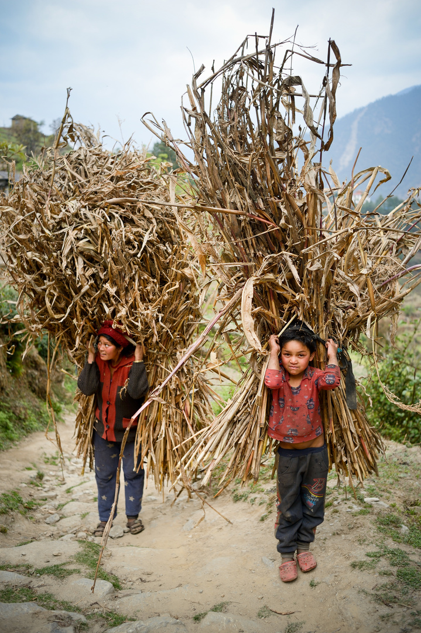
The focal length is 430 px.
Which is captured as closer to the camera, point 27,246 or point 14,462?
point 27,246

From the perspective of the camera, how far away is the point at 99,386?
9.25 feet

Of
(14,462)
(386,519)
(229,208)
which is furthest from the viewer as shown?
(14,462)

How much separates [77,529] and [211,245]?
2.23 metres

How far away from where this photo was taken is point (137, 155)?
314cm

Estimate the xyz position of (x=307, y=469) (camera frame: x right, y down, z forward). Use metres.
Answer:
(0.48, 0.75, 2.11)

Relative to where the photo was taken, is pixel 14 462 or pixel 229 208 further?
pixel 14 462

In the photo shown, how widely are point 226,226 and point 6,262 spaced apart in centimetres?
157

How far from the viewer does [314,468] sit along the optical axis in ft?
6.87

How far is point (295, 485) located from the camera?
2100 millimetres

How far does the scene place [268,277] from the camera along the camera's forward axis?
1.89 m

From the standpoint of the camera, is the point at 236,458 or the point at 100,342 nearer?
the point at 236,458

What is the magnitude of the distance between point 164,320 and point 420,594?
6.22ft

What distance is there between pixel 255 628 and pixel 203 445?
820 millimetres

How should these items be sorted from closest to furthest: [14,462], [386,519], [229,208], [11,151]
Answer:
[229,208], [386,519], [14,462], [11,151]

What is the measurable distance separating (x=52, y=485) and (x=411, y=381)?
3.36m

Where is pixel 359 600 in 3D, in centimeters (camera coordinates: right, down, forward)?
(64, 122, 185)

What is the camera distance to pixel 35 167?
329cm

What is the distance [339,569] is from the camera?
6.85 feet

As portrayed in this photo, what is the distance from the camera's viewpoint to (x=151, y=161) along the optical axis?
3.25 meters

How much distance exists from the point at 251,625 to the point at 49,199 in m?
2.54

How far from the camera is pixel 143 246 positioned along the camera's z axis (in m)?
2.53

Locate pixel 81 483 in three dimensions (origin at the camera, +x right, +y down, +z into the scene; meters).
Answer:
(-1.16, 1.50, 3.87)
